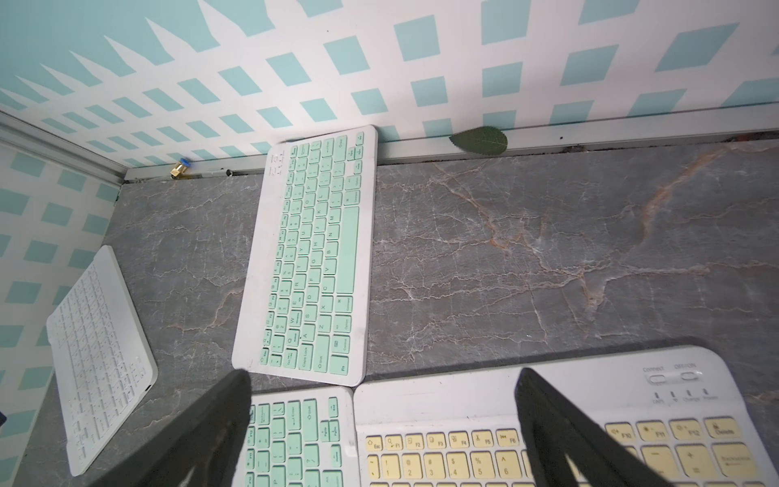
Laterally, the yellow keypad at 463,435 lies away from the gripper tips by fifty-eight millimetres to the right.
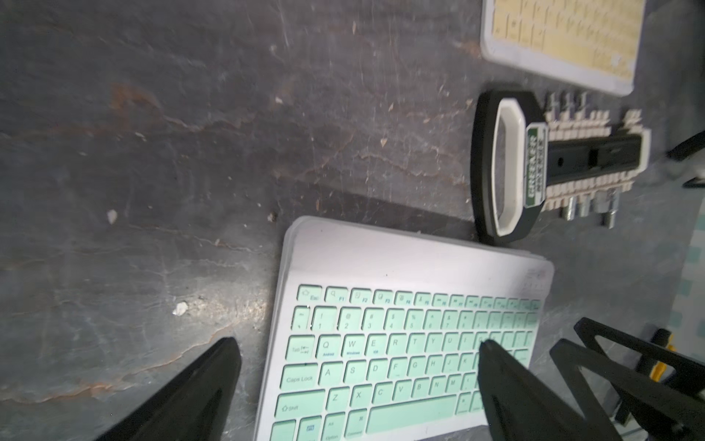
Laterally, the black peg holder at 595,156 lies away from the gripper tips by two hundred sixty-seven millimetres to the right.
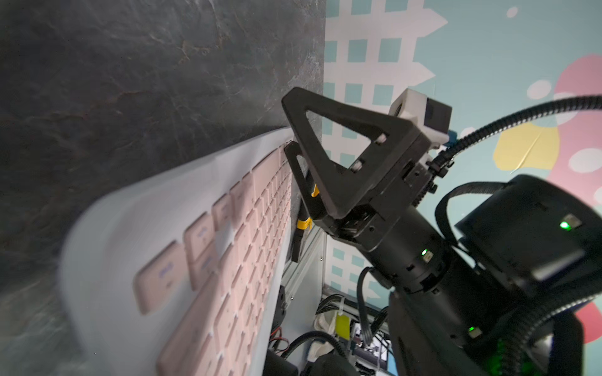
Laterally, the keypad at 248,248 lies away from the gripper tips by thirty-three millimetres to the left.
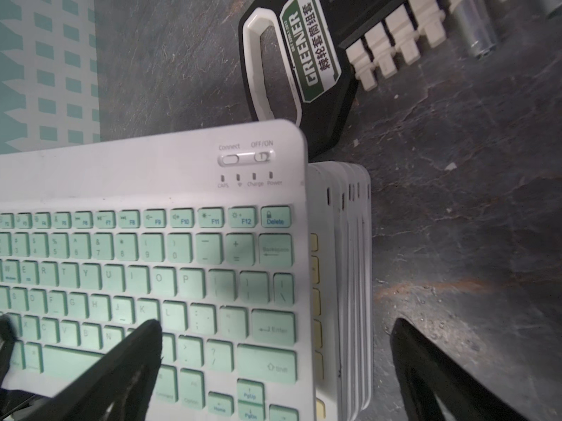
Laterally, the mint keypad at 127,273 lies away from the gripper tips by eighty-one millimetres to the left.
